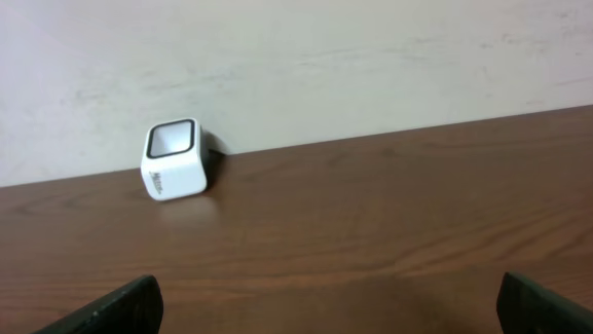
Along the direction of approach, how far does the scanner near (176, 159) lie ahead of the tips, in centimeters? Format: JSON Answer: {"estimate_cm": 37}
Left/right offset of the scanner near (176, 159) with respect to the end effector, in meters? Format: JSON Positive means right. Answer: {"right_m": -0.22}
